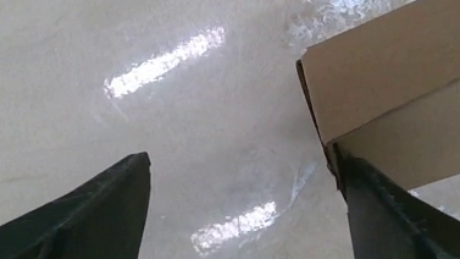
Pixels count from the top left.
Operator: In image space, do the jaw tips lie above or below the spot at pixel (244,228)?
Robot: Above
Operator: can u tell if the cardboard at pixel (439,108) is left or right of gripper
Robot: Right
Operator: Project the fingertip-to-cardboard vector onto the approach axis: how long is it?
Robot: 0.9 centimetres
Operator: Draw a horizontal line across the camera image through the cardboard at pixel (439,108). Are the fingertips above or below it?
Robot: Below
